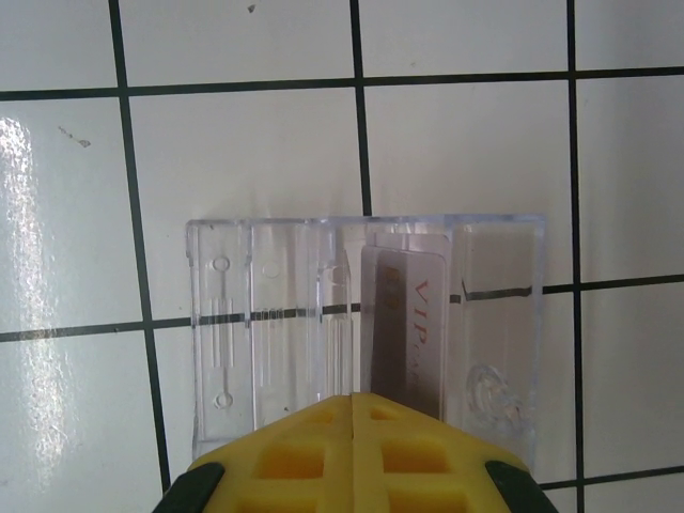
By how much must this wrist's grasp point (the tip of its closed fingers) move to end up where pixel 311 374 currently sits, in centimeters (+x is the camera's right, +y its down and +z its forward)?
(-1.6, 1.7, 9.9)

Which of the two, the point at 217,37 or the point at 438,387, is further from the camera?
the point at 217,37

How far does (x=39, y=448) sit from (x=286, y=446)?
175 millimetres

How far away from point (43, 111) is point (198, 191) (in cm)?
7.0

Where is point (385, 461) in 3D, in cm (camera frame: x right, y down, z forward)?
(0.7, 3.3, 7.0)

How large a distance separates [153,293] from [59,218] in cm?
5.0

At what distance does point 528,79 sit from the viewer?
19.2cm

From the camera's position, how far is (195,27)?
17.6 centimetres

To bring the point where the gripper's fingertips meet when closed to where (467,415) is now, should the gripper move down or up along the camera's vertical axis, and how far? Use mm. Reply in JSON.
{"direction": "down", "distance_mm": 40}

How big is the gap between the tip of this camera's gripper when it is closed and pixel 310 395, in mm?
105

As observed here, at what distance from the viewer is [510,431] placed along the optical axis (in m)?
0.20

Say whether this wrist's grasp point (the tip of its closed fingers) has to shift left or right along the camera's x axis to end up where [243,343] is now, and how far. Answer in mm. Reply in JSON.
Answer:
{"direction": "left", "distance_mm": 46}

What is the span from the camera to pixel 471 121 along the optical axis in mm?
191

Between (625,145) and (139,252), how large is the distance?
22.9 cm

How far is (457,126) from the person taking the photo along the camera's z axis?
0.19m

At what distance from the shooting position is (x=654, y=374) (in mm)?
210

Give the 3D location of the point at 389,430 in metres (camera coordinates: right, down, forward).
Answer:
(0.008, 0.029, 0.073)

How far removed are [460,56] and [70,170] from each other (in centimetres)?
17.6

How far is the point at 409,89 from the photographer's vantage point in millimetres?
187

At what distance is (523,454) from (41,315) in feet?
0.76

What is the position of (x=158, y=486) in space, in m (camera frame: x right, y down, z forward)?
(-0.083, 0.103, 0.190)

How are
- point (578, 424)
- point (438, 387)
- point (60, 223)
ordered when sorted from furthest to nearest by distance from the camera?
point (578, 424) → point (60, 223) → point (438, 387)

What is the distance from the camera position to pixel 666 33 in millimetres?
197

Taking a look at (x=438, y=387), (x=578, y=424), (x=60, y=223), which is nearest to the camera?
(x=438, y=387)

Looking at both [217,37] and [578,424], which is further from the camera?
[578,424]

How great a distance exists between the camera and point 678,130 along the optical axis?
201 millimetres
